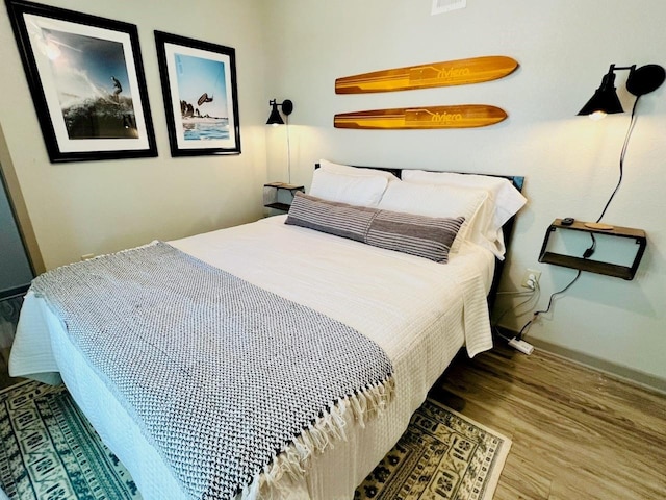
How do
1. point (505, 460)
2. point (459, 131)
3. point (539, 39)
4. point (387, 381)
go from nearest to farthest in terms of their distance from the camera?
1. point (387, 381)
2. point (505, 460)
3. point (539, 39)
4. point (459, 131)

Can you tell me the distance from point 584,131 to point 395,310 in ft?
4.78

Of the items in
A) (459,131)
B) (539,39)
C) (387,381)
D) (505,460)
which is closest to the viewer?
(387,381)

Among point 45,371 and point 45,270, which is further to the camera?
point 45,270

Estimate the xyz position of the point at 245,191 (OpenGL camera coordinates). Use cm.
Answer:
(-90, 60, -312)

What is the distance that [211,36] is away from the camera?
8.33 ft

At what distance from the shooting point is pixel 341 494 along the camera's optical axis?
2.88 ft

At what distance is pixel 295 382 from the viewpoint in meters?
0.83

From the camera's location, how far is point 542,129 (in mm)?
1717

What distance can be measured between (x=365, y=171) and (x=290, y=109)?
3.55 ft

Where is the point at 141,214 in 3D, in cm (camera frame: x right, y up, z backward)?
(-153, 29, -243)

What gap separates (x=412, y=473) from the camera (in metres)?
1.26

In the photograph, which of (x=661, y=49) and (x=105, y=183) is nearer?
(x=661, y=49)

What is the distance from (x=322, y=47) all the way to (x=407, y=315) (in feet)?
7.73

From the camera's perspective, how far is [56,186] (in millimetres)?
2006

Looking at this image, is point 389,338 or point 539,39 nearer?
point 389,338

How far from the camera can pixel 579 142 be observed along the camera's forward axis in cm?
164

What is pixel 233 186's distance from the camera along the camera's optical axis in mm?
3016

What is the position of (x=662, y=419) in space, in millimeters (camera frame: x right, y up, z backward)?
(1638, -841, -1516)

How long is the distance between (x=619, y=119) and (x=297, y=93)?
2298mm

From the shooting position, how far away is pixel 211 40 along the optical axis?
2.55 metres

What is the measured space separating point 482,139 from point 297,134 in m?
1.66

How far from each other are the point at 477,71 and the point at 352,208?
111 cm
